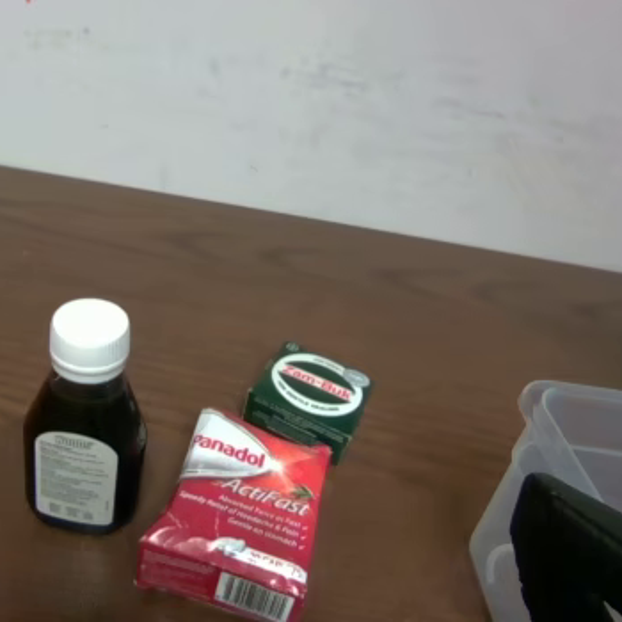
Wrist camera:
Query: Operator question: is the box located at x=306, y=398 on the right of the gripper?
A) Yes
B) No
Result: A
Query: In the gripper frame, what is the left/right and up/down move toward the red Panadol packet located at x=228, y=542?
A) 0.1 cm to the right, 12.0 cm up
B) 0.1 cm to the right, 12.0 cm down
Result: B
Query: Suppose you drive the end effector forward by 9 cm. Would you still come up short of the box located at x=306, y=398?
A) Yes
B) No
Result: A
Query: What's the forward offset of the red Panadol packet located at x=228, y=542 from the fingertips along the tool axis?
A) 73.5 cm
B) 9.8 cm
C) 37.6 cm
D) 19.2 cm
Result: B
